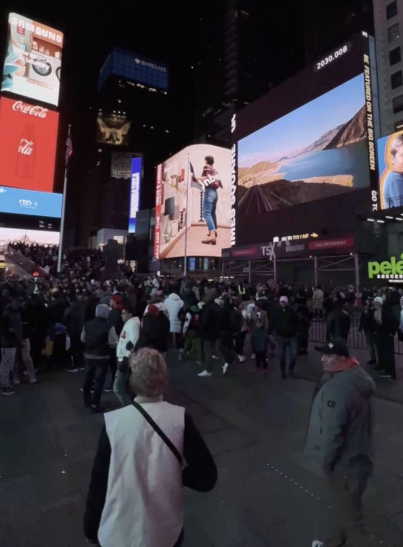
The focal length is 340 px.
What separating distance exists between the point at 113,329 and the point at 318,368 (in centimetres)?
588

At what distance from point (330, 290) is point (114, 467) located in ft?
80.4

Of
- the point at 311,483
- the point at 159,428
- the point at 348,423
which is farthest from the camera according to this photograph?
the point at 311,483

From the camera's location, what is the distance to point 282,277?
35.0 meters

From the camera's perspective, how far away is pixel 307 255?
2987cm

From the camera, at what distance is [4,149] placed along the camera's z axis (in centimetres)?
4361

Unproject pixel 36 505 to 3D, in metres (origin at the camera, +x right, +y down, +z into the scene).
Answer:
(-1.71, 2.41, 3.59)

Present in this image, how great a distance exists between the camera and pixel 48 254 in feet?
114

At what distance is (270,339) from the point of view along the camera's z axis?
10.4 meters

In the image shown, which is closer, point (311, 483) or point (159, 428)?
point (159, 428)

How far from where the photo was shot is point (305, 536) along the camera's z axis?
10.5 ft

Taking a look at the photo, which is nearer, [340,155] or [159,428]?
[159,428]

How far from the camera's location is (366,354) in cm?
1131

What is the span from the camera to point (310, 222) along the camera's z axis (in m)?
33.7

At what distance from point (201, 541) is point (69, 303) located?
791cm

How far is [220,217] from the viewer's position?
51.3 metres

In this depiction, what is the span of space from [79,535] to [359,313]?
64.1 ft

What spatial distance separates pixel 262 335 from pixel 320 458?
252 inches

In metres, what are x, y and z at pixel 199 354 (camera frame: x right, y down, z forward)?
(-0.07, 2.28, 9.75)

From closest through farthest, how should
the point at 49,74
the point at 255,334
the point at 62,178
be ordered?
the point at 255,334, the point at 49,74, the point at 62,178

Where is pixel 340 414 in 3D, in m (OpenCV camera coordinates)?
(1.09, 1.10, 2.74)

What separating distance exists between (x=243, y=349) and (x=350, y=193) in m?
23.1

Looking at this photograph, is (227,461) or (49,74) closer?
(227,461)
